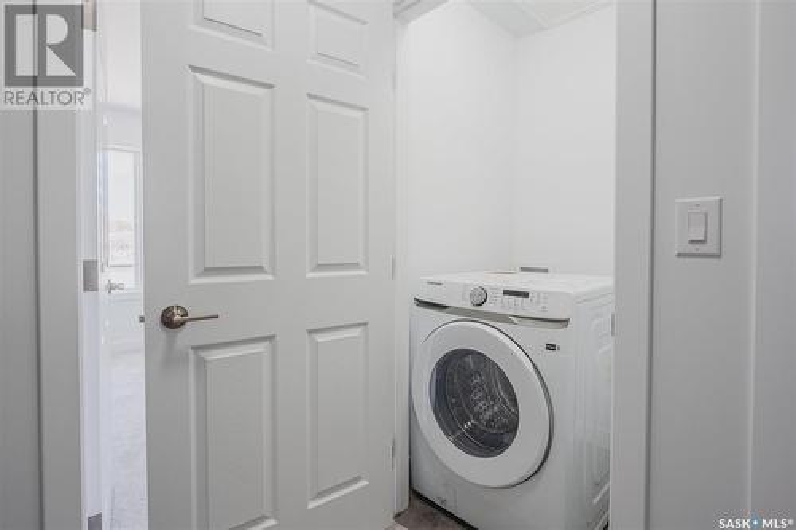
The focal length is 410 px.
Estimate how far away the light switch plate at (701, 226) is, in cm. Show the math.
Edge pixels: (700, 197), (700, 256)
True span ≈ 12.0 cm
Span in pixels = 256 − 197 = 59 px
Depth = focal length × true span ÷ span in pixels = 410 × 12.0 ÷ 59 = 83.4 cm
